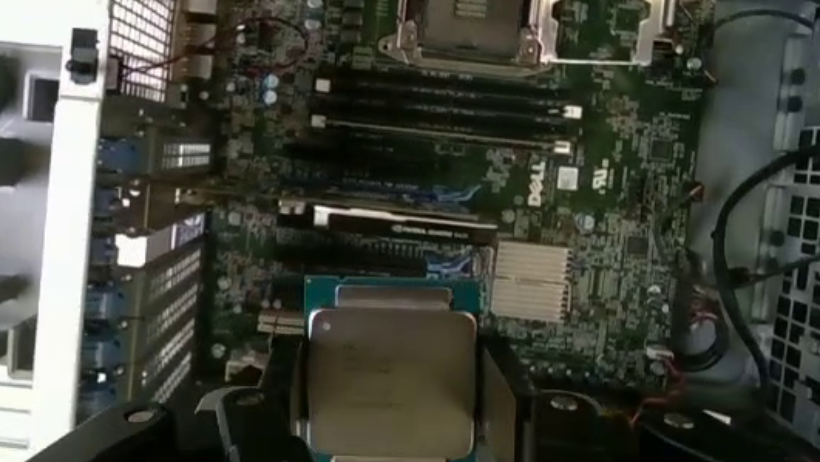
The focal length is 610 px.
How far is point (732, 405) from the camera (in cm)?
36.9
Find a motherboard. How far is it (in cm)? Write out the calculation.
Position in the image: (457, 79)
Opposite edges: (209, 108), (697, 133)
Size in pixels = √((697 − 209)² + (133 − 108)²) = 489 px
Real size ≈ 29.0 cm
Depth = focal length × real size ÷ size in pixels = 610 × 29.0 ÷ 489 = 36.2 cm
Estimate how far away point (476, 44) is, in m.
0.36
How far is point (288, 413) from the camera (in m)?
0.12
